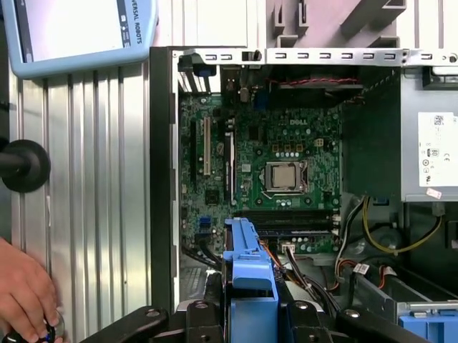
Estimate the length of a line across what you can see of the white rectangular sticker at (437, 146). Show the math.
True span ≈ 7.7 cm
Edges: (437, 112), (437, 186)
Span in the image = 186 − 112 = 74 px
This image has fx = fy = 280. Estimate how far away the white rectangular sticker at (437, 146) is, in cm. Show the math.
Distance = focal length × true span / span in the image = 280 × 7.7 / 74 = 29.1 cm
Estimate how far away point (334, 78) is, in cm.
29.0
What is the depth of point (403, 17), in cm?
45.0
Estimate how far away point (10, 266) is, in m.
0.41
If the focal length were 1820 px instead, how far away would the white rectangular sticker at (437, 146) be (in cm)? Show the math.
Distance = focal length × true span / span in the image = 1820 × 7.7 / 74 = 189.4 cm
